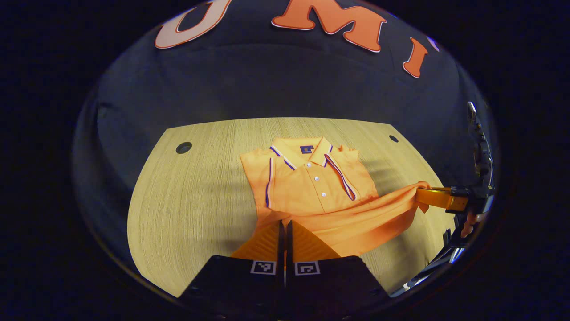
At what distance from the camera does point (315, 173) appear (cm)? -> About 33.8 centimeters.
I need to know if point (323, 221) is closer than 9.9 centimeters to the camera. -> No.
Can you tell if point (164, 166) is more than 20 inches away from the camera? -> No.
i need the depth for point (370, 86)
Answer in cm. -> About 40.5 centimeters.
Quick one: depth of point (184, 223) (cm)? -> About 22.0 centimeters.
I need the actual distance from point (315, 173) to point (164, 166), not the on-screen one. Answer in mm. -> About 440 millimeters.
